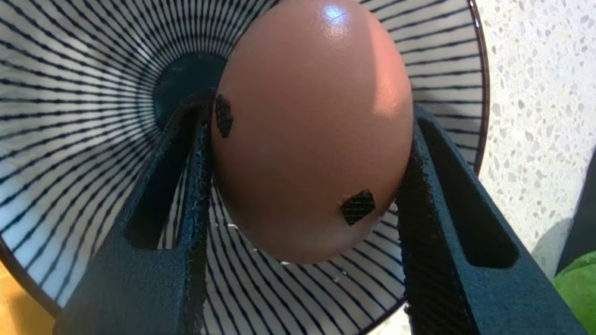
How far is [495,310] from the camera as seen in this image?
0.243 ft

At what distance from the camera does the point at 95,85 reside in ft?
0.371

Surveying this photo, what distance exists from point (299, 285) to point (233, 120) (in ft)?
0.178

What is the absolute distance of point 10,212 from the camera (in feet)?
0.282

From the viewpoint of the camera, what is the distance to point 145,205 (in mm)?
86

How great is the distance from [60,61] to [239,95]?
43 millimetres

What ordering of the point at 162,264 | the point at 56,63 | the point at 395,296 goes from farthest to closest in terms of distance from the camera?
the point at 395,296, the point at 56,63, the point at 162,264

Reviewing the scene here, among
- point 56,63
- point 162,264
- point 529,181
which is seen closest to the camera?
point 162,264

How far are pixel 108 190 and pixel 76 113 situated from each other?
2.1 centimetres

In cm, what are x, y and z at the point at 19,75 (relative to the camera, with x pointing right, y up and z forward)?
(-5.5, 1.8, 9.1)

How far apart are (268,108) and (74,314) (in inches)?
1.84

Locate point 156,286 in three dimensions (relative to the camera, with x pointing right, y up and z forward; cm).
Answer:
(-2.1, -1.8, 7.2)

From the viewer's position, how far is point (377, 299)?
0.123m

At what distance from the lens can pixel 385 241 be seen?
0.427 feet

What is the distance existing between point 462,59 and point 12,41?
0.338 ft

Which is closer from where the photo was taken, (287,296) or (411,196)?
(411,196)

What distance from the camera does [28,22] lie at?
9.1 centimetres

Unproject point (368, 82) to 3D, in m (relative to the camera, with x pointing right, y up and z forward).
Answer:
(0.013, 0.016, 0.091)

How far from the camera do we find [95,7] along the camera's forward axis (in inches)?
4.18

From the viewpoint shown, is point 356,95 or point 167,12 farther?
point 167,12

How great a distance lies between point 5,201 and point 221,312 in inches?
2.29

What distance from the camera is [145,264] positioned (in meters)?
0.074
